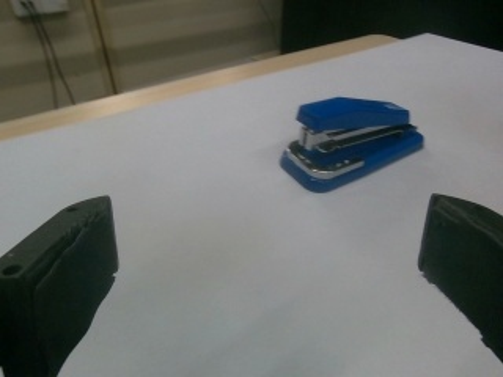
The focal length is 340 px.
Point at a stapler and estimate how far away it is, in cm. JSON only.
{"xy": [359, 135], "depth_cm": 28.6}
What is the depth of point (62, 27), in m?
1.225
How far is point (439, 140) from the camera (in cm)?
32.6
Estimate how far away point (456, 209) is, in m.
0.082
